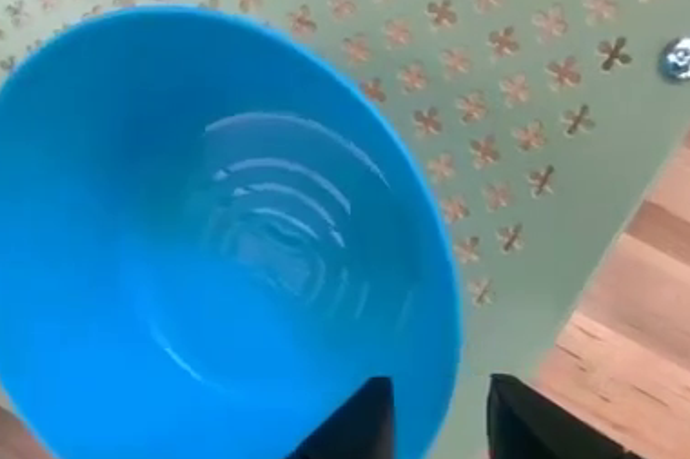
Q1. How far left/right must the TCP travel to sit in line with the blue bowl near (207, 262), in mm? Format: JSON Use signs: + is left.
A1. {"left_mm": 61}

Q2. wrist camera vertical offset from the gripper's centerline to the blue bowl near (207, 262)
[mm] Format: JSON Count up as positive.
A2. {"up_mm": 9}

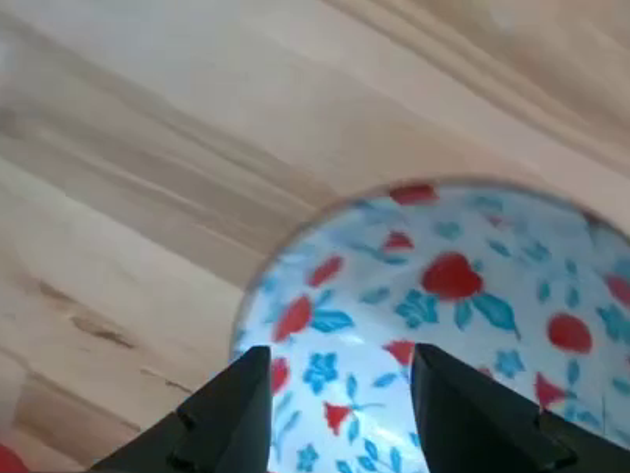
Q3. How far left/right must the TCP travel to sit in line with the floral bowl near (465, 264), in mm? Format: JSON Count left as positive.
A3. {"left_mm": -45}

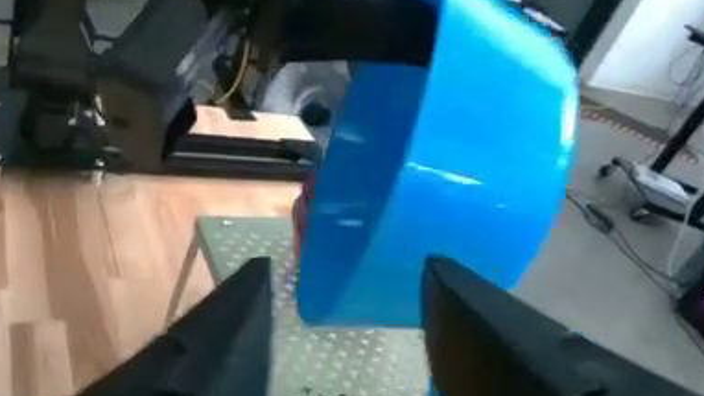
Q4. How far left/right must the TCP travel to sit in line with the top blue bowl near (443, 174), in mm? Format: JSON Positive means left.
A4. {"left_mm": -36}

